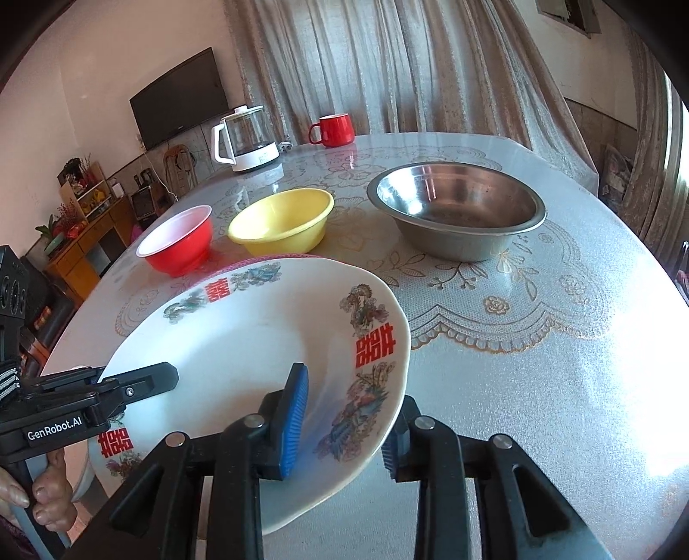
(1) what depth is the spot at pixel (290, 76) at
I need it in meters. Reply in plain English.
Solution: The z-distance from the camera to the spot at pixel (290, 76) is 1.279 meters.
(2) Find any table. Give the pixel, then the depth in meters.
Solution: (538, 345), 0.146 meters
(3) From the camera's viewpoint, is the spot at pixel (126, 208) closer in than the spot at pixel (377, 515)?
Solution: No
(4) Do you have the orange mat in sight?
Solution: No
